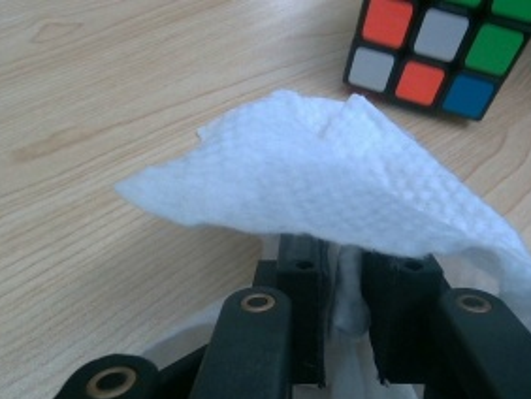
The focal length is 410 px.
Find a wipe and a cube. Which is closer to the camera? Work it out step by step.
Wipe: pixel (328, 179), depth ≈ 8.4 cm
Cube: pixel (439, 46), depth ≈ 13.9 cm
Comparison: 8.4 < 13.9
Closer: wipe
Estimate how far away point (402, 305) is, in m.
0.076
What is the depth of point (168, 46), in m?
0.169
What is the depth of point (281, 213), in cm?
8.1
